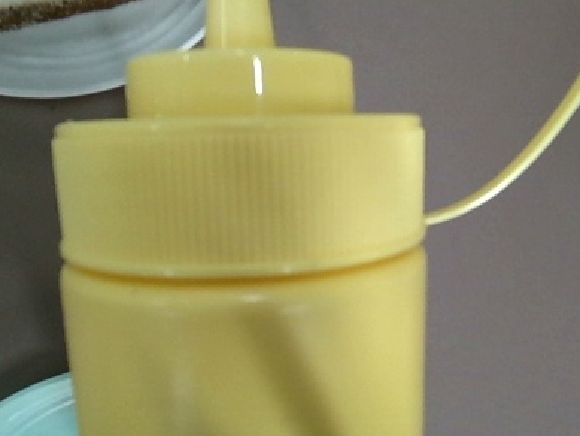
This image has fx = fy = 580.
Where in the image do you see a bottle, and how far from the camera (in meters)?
(242,329), 0.069 m
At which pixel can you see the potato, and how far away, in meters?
Not in view
